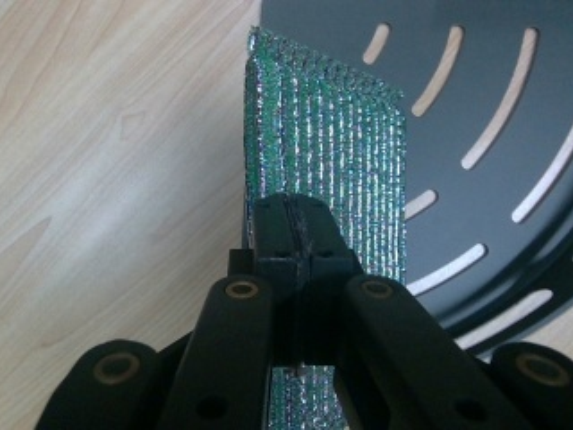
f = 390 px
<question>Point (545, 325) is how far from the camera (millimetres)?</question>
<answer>209</answer>
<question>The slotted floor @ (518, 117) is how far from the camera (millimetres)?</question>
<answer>226</answer>
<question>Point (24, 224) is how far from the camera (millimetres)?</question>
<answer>216</answer>
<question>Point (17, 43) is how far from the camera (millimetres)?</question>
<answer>218</answer>
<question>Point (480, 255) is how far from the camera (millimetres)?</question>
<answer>225</answer>
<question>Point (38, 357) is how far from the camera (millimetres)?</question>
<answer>215</answer>
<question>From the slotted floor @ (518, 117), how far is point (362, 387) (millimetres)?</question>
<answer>210</answer>
